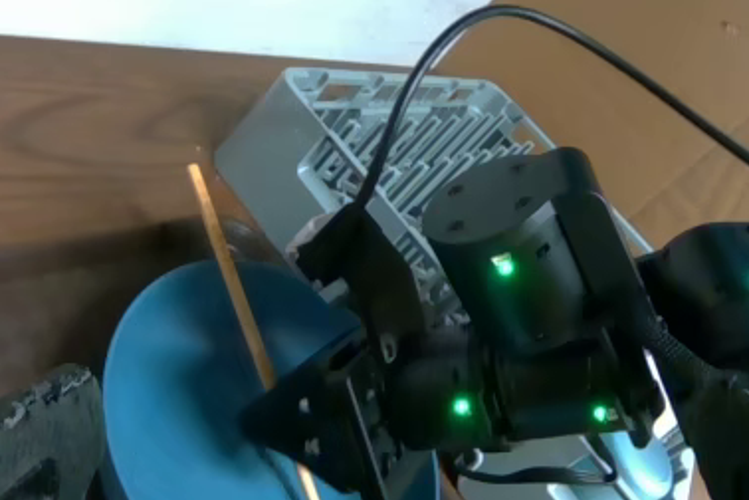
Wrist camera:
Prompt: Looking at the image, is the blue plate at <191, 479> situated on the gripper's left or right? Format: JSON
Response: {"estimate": "left"}

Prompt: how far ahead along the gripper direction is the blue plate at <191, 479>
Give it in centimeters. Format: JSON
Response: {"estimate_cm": 15.5}

